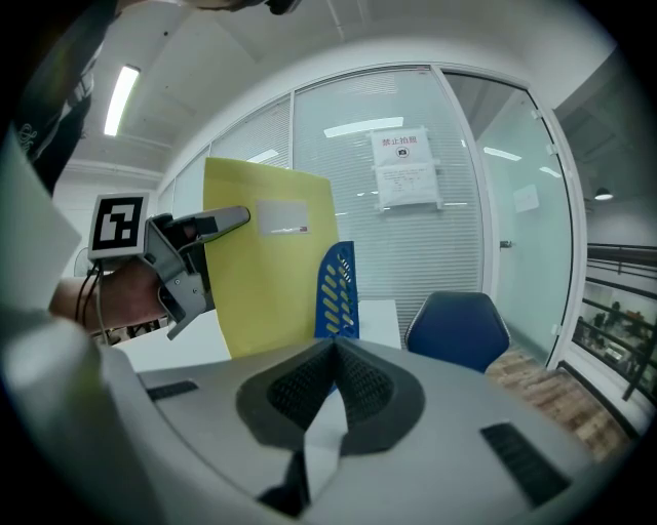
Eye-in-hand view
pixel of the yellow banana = Not found.
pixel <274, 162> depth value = 0.978 m.
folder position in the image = <268, 261>
